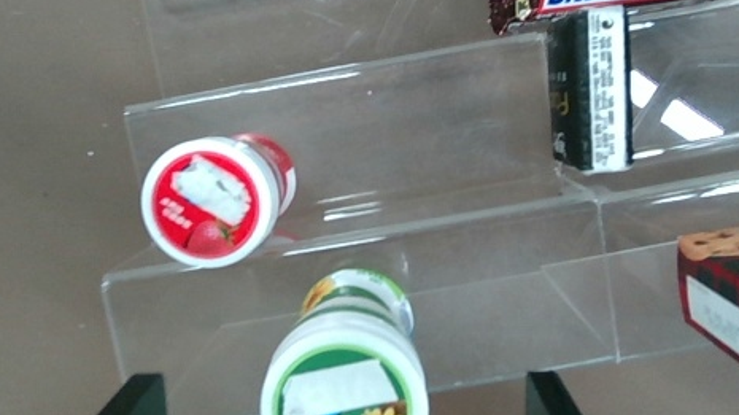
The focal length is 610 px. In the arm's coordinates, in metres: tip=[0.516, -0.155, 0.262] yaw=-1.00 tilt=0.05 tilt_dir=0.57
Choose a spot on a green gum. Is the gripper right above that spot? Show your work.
Green gum: at (347, 396)
Where the gripper would land: (359, 312)
Offset right in the picture ≈ -0.004 m
Offset up in the picture ≈ -0.023 m
Picture right, in the arm's axes = (cos(yaw), sin(yaw)) = (cos(-1.00), sin(-1.00)) = (0.540, -0.841)
Picture up, in the arm's axes = (-sin(yaw), cos(yaw)) = (0.841, 0.540)
Move = offset right × picture right + offset up × picture up = -0.004 × (0.540, -0.841) + (-0.023) × (0.841, 0.540) = (-0.022, -0.009) m
Target = tip + move = (0.516, -0.155) + (-0.022, -0.009) = (0.494, -0.164) m
Distance to move = √((-0.022)² + (-0.009)²) = 0.024 m
Lined up (within 0.02 m)? 0.024 ≥ 0.02, so no
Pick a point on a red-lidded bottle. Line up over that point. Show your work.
Red-lidded bottle: at (213, 201)
Where the gripper would land: (359, 312)
Offset right in the picture ≈ -0.062 m
Offset up in the picture ≈ 0.033 m
Picture right, in the arm's axes = (cos(yaw), sin(yaw)) = (cos(-1.00), sin(-1.00)) = (0.540, -0.841)
Picture up, in the arm's axes = (-sin(yaw), cos(yaw)) = (0.841, 0.540)
Move = offset right × picture right + offset up × picture up = -0.062 × (0.540, -0.841) + 0.033 × (0.841, 0.540) = (-0.006, 0.070) m
Target = tip + move = (0.516, -0.155) + (-0.006, 0.070) = (0.510, -0.085) m
Distance to move = √((-0.006)² + 0.070²) = 0.070 m
Already lined up (within 0.02 m)? 0.070 ≥ 0.02, so no
